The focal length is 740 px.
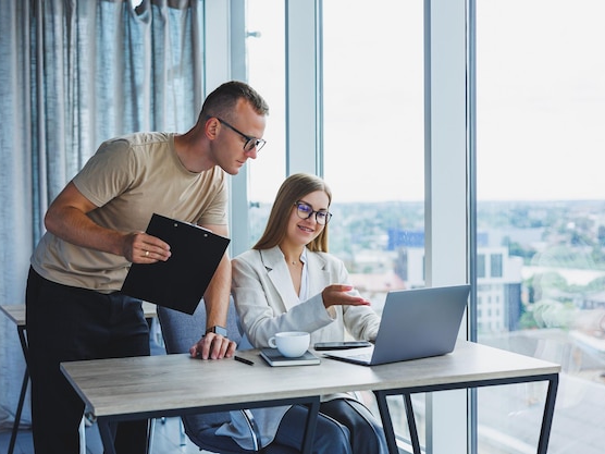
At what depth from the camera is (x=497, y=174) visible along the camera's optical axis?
2.58 meters

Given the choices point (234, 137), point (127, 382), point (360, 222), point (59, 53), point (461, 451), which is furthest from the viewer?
point (59, 53)

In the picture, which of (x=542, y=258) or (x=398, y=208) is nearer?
(x=542, y=258)

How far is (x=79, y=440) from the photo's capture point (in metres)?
2.27

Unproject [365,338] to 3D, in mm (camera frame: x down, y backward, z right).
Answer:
(364, -2430, 205)

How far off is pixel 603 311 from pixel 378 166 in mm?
1289

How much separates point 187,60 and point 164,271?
2.67 meters

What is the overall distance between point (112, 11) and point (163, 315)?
2.55 meters

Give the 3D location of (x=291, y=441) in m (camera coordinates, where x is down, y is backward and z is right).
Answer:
(0.59, -2.05, -0.03)

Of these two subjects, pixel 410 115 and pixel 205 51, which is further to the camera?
pixel 205 51

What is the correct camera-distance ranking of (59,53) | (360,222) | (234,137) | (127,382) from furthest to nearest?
(59,53) → (360,222) → (234,137) → (127,382)

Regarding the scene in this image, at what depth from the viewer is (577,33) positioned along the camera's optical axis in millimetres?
2282

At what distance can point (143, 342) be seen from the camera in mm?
2334

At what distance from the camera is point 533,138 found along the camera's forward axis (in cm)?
244

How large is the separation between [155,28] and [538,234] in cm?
280

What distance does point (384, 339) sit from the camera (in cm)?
186

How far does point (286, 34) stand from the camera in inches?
149

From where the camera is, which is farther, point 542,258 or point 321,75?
point 321,75

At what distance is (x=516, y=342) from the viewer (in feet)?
8.30

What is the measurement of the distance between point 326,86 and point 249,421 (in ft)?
6.58

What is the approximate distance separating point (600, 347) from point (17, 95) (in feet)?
10.4

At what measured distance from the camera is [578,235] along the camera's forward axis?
2.26m

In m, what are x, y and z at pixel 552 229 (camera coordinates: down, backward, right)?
(0.01, -2.35, 0.79)
